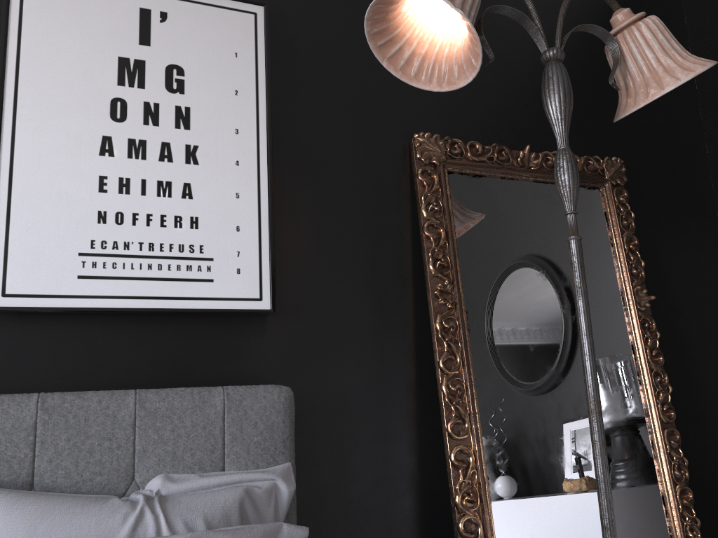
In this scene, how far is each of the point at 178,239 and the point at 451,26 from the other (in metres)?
0.99

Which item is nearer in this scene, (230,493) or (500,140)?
(230,493)

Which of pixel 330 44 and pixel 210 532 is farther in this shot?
pixel 330 44

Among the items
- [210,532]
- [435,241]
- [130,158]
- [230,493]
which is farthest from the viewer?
[435,241]

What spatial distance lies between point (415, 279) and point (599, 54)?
1448 millimetres

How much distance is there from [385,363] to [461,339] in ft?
0.88

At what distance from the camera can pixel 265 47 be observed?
82.4 inches

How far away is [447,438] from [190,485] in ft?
2.69

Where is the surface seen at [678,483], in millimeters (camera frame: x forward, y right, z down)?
(2256, 1159, 735)

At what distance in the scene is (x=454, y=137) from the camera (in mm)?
2381

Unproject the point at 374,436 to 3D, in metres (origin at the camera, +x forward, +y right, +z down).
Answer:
(2.02, 0.05, 0.50)

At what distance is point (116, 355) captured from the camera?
178 cm

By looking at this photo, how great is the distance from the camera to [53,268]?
1719 mm

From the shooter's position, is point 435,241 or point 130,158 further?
point 435,241

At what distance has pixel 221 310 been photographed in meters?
1.86

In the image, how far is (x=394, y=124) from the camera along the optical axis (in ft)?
7.51

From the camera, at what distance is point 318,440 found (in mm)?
1953

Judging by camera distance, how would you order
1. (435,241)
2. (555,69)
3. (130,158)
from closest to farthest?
(555,69), (130,158), (435,241)

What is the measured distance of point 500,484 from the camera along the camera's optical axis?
2.01 m

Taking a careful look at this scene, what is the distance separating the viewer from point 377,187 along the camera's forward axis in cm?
221

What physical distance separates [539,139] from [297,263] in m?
1.18

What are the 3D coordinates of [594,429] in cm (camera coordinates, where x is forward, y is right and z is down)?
(153, 58, 36)

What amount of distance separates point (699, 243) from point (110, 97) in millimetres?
2466
